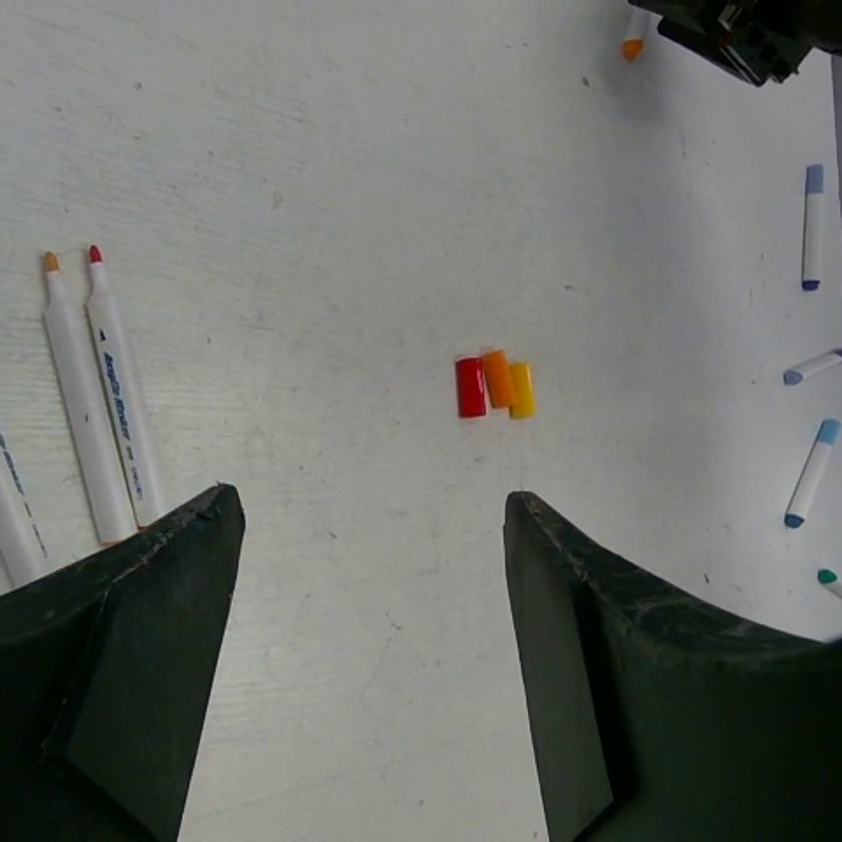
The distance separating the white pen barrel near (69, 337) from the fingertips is 0.16 m.
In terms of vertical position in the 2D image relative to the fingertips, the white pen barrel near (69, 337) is further up.
